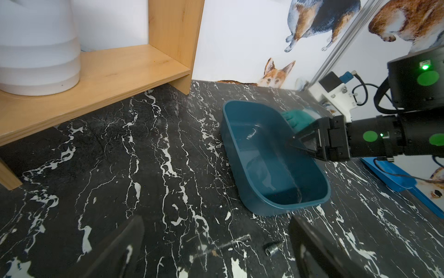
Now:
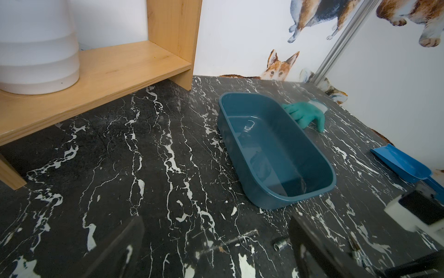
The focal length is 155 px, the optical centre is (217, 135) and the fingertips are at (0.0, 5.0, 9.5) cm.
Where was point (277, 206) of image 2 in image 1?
[270, 213]
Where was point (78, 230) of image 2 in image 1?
[73, 232]
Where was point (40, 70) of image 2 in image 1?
[41, 73]
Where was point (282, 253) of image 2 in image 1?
[273, 258]
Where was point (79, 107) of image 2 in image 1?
[78, 110]
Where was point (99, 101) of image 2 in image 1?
[98, 104]
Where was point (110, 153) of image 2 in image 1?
[107, 155]
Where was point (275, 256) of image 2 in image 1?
[267, 261]
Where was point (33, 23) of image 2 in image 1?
[38, 29]
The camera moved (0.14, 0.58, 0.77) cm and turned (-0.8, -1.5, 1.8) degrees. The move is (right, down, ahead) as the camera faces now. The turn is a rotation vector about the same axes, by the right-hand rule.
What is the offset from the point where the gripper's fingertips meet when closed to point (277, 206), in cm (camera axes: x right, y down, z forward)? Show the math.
Same point in image 1: (270, 213)
Lens distortion: small
With the camera's turn undone = (270, 213) rotated by (0.8, 1.5, -1.8) degrees = (277, 209)
Disparity in y = 209 - 206 = 3 px, too small to triangulate
Depth: about 23.6 cm
Right of the camera: about 9.1 cm
Down from the camera: about 10.1 cm
Offset = (right, down, depth) - fingertips = (9.1, 10.1, 23.6) - (0.0, 5.0, 9.5) = (9.1, 5.1, 14.1) cm
Between the fingers? no
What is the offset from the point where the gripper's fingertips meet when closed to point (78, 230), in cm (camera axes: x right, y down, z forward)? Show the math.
Same point in image 1: (73, 232)
Lens distortion: small
With the camera's turn undone = (73, 232) rotated by (0.8, 1.5, -1.8) degrees = (85, 231)
Disparity in x = 85 - 78 = 7 px, too small to triangulate
Depth: about 18.6 cm
Right of the camera: about -16.7 cm
Down from the camera: about 10.7 cm
Offset = (right, down, depth) - fingertips = (-16.7, 10.7, 18.6) - (0.0, 5.0, 9.5) = (-16.7, 5.7, 9.1) cm
Between the fingers? no
